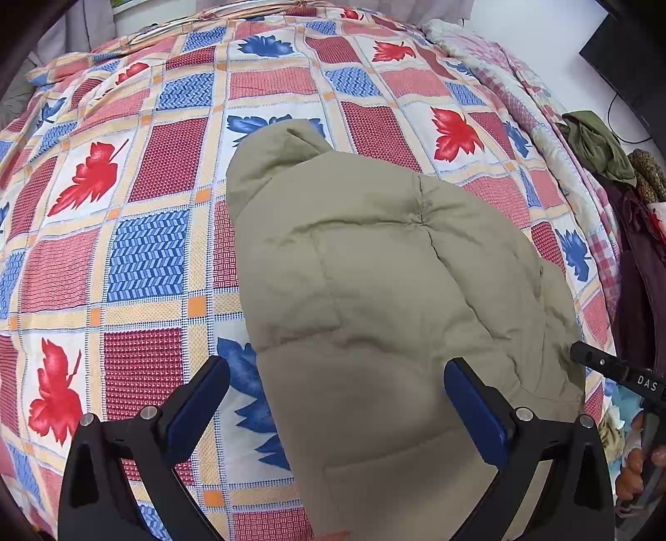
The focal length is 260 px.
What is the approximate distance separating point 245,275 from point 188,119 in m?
0.321

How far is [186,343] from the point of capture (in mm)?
192

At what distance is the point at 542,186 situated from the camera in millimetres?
388

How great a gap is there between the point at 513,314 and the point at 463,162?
0.972ft

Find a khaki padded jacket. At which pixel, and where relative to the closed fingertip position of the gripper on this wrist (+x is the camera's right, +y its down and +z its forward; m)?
[375,270], offset (0.021, -0.042, 0.002)

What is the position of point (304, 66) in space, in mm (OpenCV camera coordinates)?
(-56, -401, 346)

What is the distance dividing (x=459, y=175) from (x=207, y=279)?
0.355m

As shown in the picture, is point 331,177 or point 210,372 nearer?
point 210,372

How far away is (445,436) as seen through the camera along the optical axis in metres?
0.108

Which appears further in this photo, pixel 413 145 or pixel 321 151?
pixel 413 145

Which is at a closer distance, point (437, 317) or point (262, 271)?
point (437, 317)

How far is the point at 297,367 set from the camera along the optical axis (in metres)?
0.129

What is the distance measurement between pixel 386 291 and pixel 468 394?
0.214ft

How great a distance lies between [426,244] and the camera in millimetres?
142

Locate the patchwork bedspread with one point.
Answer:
[145,250]

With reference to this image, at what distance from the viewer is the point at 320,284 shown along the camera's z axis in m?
0.133

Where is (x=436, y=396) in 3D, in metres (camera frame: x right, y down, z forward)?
(0.051, 0.056, 0.113)

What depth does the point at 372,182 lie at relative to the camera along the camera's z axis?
0.485ft

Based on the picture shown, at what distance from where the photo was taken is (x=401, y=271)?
0.434 ft
